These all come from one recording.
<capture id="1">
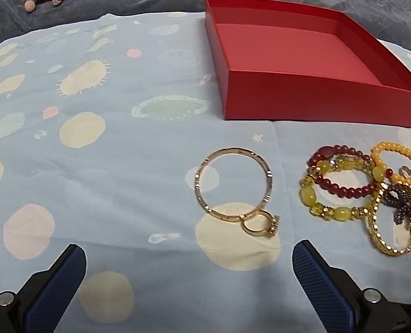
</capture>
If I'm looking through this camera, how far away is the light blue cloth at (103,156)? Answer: ~19.2 cm.
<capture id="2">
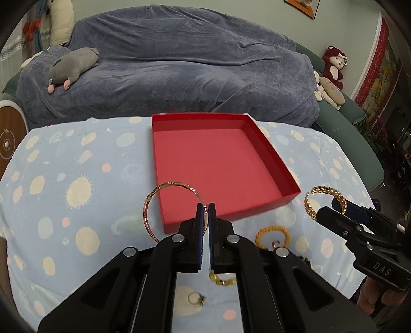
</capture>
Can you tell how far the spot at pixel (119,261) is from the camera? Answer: ~5.8 cm.
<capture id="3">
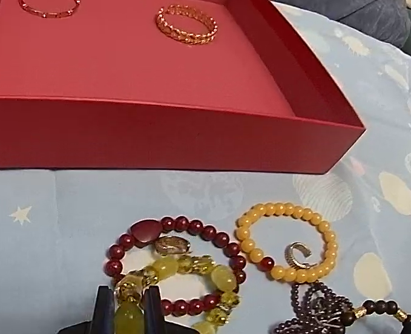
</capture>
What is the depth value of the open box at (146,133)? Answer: ~18.2 cm.
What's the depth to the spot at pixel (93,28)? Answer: ~28.3 cm.
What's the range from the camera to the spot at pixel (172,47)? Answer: ~30.0 cm.
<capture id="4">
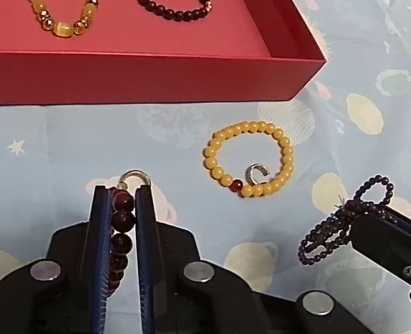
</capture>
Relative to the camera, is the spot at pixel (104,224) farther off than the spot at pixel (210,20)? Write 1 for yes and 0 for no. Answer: 0
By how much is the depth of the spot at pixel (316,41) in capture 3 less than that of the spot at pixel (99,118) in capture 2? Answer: 26.3 cm.
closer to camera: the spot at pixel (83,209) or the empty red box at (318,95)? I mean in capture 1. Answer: The spot at pixel (83,209).
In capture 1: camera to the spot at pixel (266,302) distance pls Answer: ~12.9 cm.
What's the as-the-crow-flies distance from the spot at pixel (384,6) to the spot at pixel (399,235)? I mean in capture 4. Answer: ~43.9 cm.
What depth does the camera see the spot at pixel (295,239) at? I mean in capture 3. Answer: ~21.8 cm.
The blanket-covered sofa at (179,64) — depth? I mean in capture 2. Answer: ~85.1 cm.
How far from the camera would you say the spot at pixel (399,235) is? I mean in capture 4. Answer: ~15.6 cm.
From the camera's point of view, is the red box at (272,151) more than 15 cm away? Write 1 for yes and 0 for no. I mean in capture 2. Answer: 1
